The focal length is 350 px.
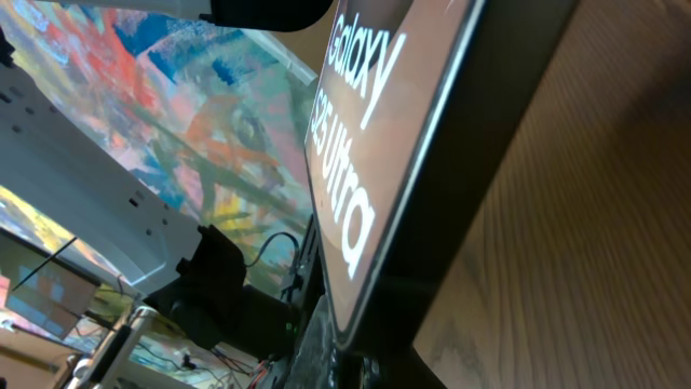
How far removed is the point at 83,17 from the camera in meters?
0.822

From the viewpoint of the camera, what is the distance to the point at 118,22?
2.668ft

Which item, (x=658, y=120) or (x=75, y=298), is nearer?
(x=658, y=120)

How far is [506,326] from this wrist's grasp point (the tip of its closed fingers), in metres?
0.172

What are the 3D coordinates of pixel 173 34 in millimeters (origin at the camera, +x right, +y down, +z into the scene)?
(-393, -369, 808)

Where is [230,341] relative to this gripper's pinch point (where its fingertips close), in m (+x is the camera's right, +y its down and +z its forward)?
(-0.108, 0.109, 0.243)

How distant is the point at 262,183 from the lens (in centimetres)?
109.0

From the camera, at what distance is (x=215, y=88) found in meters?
0.886

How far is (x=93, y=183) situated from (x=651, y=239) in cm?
35.9

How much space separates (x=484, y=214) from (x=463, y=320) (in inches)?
3.63

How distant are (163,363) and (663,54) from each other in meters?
2.820

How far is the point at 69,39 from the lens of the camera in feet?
2.855

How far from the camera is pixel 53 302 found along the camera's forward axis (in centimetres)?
163.4

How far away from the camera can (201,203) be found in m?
1.214

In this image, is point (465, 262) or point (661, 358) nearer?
point (661, 358)

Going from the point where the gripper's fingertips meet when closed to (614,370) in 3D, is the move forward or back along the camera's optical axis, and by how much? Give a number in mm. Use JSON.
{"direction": "forward", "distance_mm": 73}

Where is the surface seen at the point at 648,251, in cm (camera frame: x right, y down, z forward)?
(16.4, 3.1, 18.5)

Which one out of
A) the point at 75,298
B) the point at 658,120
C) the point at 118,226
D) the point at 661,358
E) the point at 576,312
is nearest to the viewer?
the point at 661,358

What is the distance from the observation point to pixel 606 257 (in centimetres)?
20.0

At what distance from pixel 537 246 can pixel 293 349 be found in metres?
0.255

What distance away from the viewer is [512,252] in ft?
0.824

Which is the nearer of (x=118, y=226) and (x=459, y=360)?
(x=459, y=360)

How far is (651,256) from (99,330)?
2.633 meters

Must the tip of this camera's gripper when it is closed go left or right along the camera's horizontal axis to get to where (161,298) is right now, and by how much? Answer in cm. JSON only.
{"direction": "left", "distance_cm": 15.3}

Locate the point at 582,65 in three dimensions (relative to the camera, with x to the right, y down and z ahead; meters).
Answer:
(0.211, -0.112, 0.305)

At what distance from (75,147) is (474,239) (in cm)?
31.6

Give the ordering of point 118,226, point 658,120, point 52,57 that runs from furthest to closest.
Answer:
point 52,57, point 118,226, point 658,120
